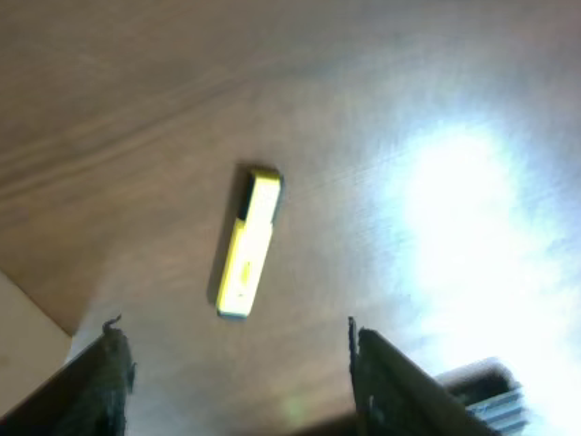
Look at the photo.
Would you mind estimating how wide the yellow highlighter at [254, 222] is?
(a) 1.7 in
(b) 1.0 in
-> (b)
